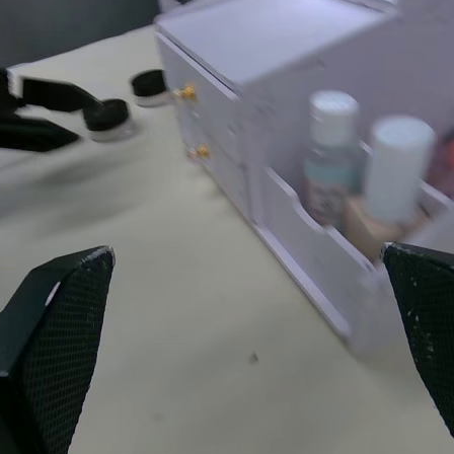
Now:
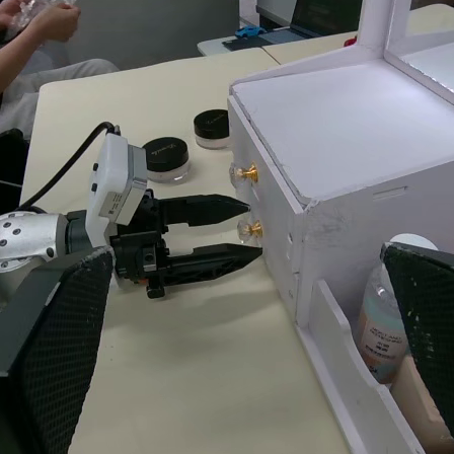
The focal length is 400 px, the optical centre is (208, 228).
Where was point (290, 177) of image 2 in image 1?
[220, 72]
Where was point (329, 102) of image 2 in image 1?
[247, 19]
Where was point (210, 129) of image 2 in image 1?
[147, 87]
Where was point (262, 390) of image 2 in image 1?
[234, 282]
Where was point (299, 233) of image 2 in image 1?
[237, 120]
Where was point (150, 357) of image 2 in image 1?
[125, 279]
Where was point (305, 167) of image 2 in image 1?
[232, 63]
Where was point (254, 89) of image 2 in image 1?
[179, 21]
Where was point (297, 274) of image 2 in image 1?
[244, 167]
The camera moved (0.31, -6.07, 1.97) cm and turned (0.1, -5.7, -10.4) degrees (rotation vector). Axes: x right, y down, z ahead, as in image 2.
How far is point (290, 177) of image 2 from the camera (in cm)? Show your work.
Same point in image 1: (220, 72)
Lens distortion: small
Without the rotation = (220, 72) rotated by (-0.1, 5.7, 10.4) degrees = (288, 79)
Disparity in y = 79 − 177 = -98 px
Pixels from centre = 79 − 228 = -149 px
Depth = (focal length × move down − pixels from centre × move ahead) / disparity = (400 × (-6.07) − (-149) × 1.97) / (-98) = (-2428 − (-293.53)) / (-98) = -2134.47 / (-98) = 21.8 cm
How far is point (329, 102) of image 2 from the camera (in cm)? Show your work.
Same point in image 1: (247, 19)
Lens distortion: small
Without the rotation = (247, 19) rotated by (-0.1, 5.7, 10.4) degrees = (325, 30)
Disparity in y = 30 − 102 = -72 px
Pixels from centre = 30 − 228 = -198 px
Depth = (focal length × move down − pixels from centre × move ahead) / disparity = (400 × (-6.07) − (-198) × 1.97) / (-72) = (-2428 − (-390.06)) / (-72) = -2037.94 / (-72) = 28.3 cm
